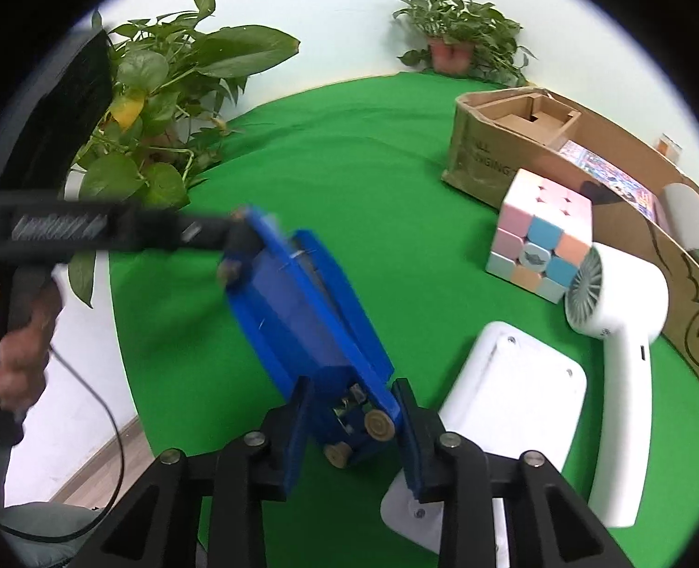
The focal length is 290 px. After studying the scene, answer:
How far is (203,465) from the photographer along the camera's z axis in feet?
0.217

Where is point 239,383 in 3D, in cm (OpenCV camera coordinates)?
(-6.7, 5.8, 15.7)

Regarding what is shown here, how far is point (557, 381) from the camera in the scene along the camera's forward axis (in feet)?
0.344

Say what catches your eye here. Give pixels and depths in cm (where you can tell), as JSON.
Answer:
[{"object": "green tabletop", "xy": [349, 173], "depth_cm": 29.4}, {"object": "open cardboard box", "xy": [480, 160], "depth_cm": 21.2}, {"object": "pastel cube", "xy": [542, 233], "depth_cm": 14.0}, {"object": "white handheld fan", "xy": [624, 313]}]

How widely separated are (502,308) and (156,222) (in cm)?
19.7

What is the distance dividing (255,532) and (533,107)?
0.496 meters

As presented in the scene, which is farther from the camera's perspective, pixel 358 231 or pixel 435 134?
pixel 435 134

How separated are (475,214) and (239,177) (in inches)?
11.01

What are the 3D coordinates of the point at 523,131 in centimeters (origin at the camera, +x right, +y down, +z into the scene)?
(18.3, -16.9, 23.6)

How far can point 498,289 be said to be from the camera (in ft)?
0.580

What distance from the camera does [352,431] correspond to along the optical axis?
4.35 inches

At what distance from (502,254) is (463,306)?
0.144 ft

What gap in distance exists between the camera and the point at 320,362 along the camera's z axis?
0.121 metres

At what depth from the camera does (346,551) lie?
9.1cm

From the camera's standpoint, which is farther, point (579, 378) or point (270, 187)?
point (270, 187)

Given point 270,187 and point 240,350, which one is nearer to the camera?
point 240,350

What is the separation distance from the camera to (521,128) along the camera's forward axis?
240 mm

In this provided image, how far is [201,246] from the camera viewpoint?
4.98 inches
